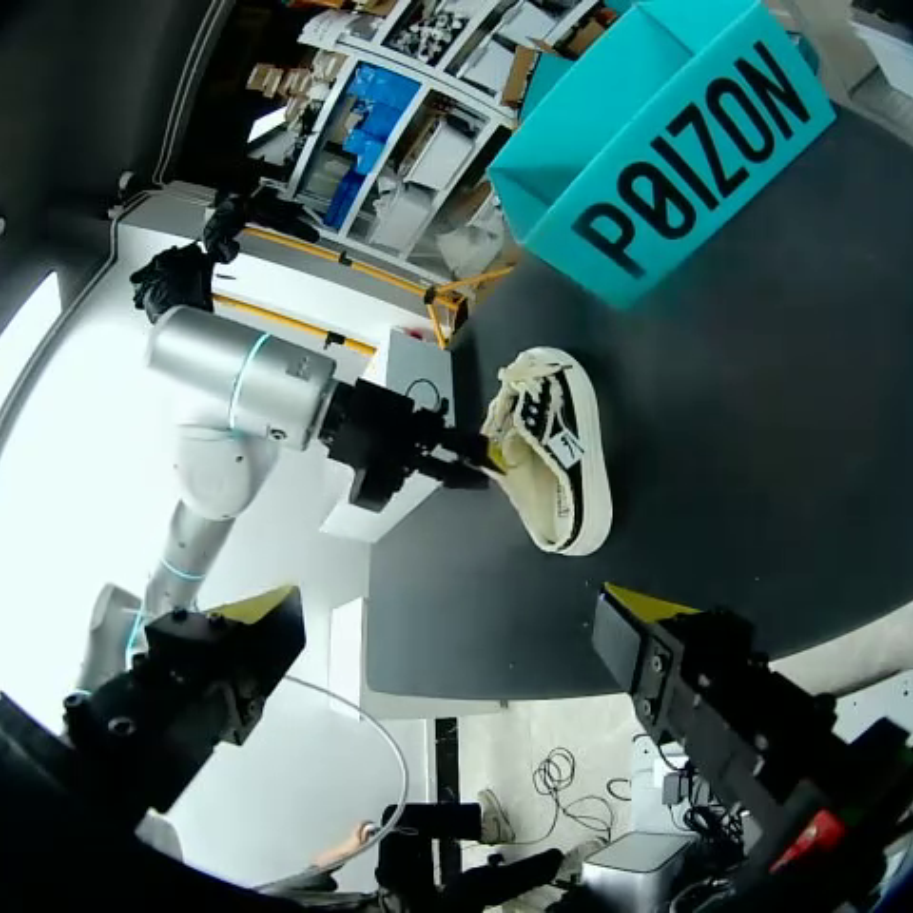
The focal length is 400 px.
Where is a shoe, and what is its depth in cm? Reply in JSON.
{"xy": [548, 457], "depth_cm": 35.9}
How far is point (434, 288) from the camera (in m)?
2.287
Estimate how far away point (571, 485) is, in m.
0.352
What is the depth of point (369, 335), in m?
2.563
